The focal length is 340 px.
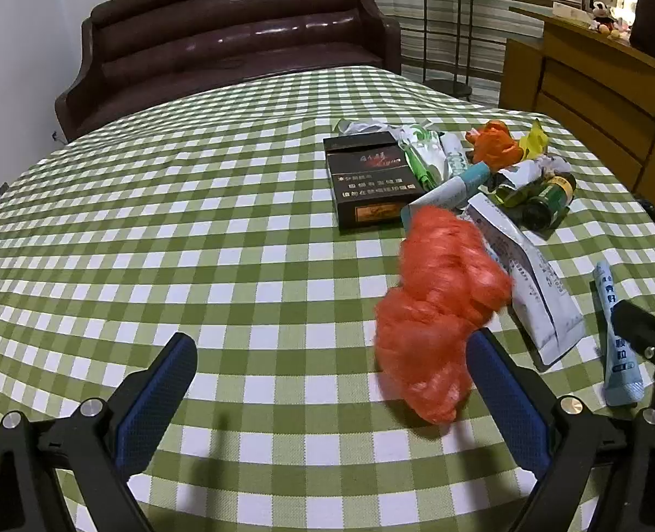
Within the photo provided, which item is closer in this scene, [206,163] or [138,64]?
[206,163]

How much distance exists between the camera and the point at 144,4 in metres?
1.343

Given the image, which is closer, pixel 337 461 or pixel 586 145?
pixel 337 461

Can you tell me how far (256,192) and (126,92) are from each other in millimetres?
1910

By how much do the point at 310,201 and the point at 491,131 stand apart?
14.8cm

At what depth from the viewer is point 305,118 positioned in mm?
323

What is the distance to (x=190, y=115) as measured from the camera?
425 millimetres

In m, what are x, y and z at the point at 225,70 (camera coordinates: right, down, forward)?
(-0.531, -0.999, 1.450)

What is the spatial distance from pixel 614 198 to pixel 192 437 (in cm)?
35.7

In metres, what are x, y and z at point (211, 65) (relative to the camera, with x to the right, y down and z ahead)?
(-0.661, -1.114, 1.554)

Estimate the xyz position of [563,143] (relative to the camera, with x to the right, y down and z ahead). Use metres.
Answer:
(0.257, -0.128, 0.278)

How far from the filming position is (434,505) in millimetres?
102

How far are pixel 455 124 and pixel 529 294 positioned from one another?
221 millimetres

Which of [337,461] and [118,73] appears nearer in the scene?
[337,461]

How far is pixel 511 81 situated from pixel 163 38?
2047mm

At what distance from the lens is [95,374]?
5.78 inches

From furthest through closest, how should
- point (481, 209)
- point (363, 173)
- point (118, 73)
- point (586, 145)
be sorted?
1. point (118, 73)
2. point (586, 145)
3. point (363, 173)
4. point (481, 209)

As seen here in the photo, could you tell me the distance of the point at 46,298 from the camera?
184mm

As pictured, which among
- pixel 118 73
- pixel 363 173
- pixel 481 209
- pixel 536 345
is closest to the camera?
pixel 536 345

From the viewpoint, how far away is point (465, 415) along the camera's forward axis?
127mm

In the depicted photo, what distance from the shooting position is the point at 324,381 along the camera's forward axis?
0.478 feet

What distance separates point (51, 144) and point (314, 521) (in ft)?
8.214

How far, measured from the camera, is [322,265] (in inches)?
7.57
